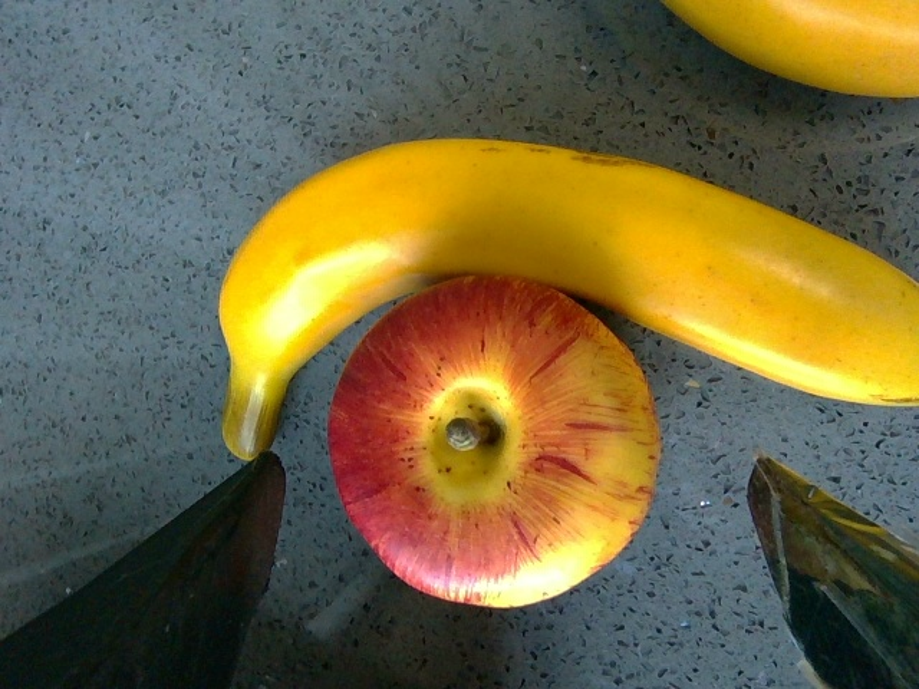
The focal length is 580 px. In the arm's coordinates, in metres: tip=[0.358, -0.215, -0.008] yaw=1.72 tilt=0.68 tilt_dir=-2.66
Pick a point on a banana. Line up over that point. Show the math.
Banana: pixel (575, 244)
Going straight down, the gripper lands at: (511, 471)
Offset right in the image ≈ 0.011 m
Offset up in the image ≈ 0.048 m
Image right, in the arm's axes = (cos(yaw), sin(yaw)) = (cos(1.72), sin(1.72)) = (-0.149, 0.989)
Image up, in the arm's axes = (-sin(yaw), cos(yaw)) = (-0.989, -0.149)
Move = offset right * image right + offset up * image up = 0.011 * (-0.149, 0.989) + 0.048 * (-0.989, -0.149) = (-0.049, 0.004) m
New position = tip + move = (0.358, -0.215) + (-0.049, 0.004) = (0.309, -0.211) m
Length of the move = sqrt((-0.049)^2 + 0.004^2) = 0.049 m
Already lined up (within 0.02 m)? 0.049 >= 0.02, so no
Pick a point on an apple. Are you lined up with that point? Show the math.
Apple: pixel (488, 438)
Going straight down, the gripper lands at: (511, 471)
Offset right in the image ≈ -0.004 m
Offset up in the image ≈ 0.006 m
Image right, in the arm's axes = (cos(yaw), sin(yaw)) = (cos(1.72), sin(1.72)) = (-0.149, 0.989)
Image up, in the arm's axes = (-sin(yaw), cos(yaw)) = (-0.989, -0.149)
Move = offset right * image right + offset up * image up = -0.004 * (-0.149, 0.989) + 0.006 * (-0.989, -0.149) = (-0.005, -0.005) m
New position = tip + move = (0.358, -0.215) + (-0.005, -0.005) = (0.353, -0.220) m
Length of the move = sqrt((-0.005)^2 + (-0.005)^2) = 0.007 m
Lined up (within 0.02 m)? 0.007 < 0.02, so yes
